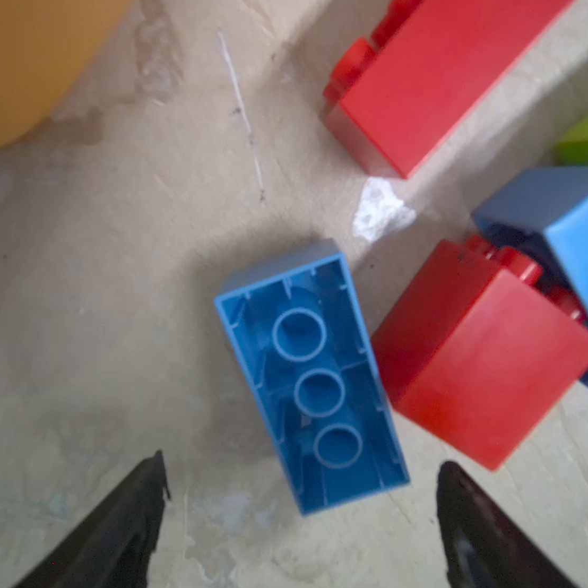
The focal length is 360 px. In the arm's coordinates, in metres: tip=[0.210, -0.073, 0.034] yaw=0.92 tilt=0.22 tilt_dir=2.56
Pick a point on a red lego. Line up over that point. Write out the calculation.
Red lego: at (482, 353)
Where the gripper would land: (298, 475)
Offset right in the picture ≈ 0.042 m
Offset up in the picture ≈ 0.038 m
Picture right, in the arm's axes = (cos(yaw), sin(yaw)) = (cos(0.92), sin(0.92)) = (0.606, 0.796)
Picture up, in the arm's axes = (-sin(yaw), cos(yaw)) = (-0.796, 0.606)
Move = offset right * picture right + offset up * picture up = 0.042 * (0.606, 0.796) + 0.038 * (-0.796, 0.606) = (-0.005, 0.056) m
Target = tip + move = (0.210, -0.073) + (-0.005, 0.056) = (0.205, -0.017) m
Length of the move = sqrt((-0.005)^2 + 0.056^2) = 0.056 m
Lined up before moving (within 0.02 m)? 0.056 >= 0.02, so no
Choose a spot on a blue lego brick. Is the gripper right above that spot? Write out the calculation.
Blue lego brick: at (574, 216)
Where the gripper would land: (298, 475)
Offset right in the picture ≈ 0.056 m
Offset up in the picture ≈ 0.067 m
Picture right, in the arm's axes = (cos(yaw), sin(yaw)) = (cos(0.92), sin(0.92)) = (0.606, 0.796)
Picture up, in the arm's axes = (-sin(yaw), cos(yaw)) = (-0.796, 0.606)
Move = offset right * picture right + offset up * picture up = 0.056 * (0.606, 0.796) + 0.067 * (-0.796, 0.606) = (-0.019, 0.085) m
Target = tip + move = (0.210, -0.073) + (-0.019, 0.085) = (0.191, 0.012) m
Length of the move = sqrt((-0.019)^2 + 0.085^2) = 0.087 m
Lined up (within 0.02 m)? 0.087 >= 0.02, so no
